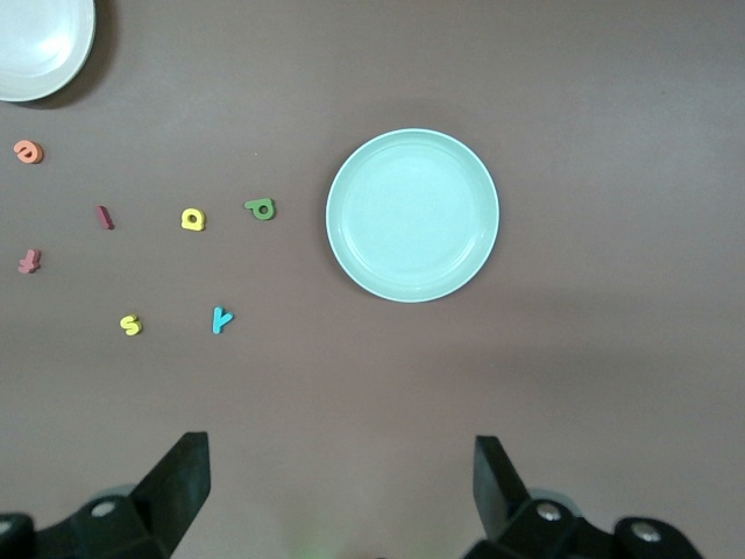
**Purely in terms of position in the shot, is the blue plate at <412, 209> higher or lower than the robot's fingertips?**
The blue plate at <412, 209> is higher in the shot.

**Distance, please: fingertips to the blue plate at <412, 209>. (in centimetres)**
The blue plate at <412, 209> sits 40.4 cm from the gripper's fingertips.

